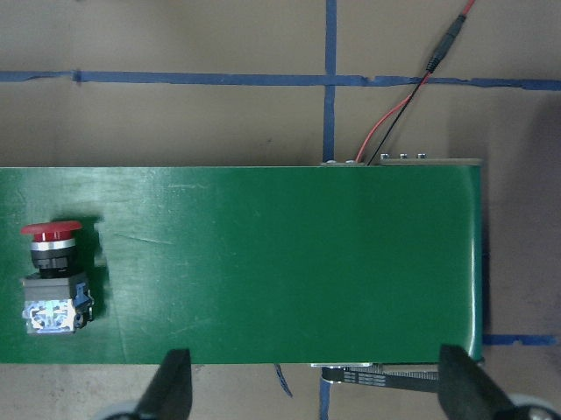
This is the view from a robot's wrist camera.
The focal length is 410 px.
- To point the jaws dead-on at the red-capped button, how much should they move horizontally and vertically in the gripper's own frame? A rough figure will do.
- left: 0.18 metres, up: 0.03 metres
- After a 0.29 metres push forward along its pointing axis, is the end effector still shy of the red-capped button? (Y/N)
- N
